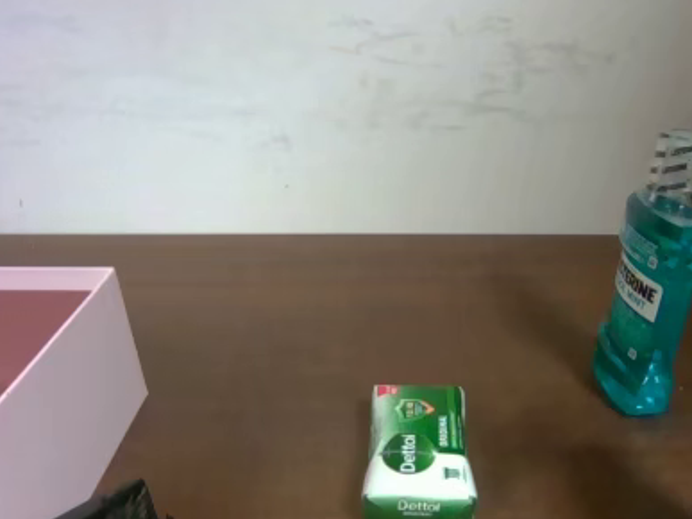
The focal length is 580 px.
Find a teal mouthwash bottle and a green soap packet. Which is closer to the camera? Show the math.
Teal mouthwash bottle: pixel (667, 235), depth ≈ 32.8 cm
Green soap packet: pixel (417, 478), depth ≈ 28.9 cm
Depths: 28.9 < 32.8
Closer: green soap packet
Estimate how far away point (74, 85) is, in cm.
53.1
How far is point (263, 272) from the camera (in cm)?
54.1
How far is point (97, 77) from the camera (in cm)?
53.0
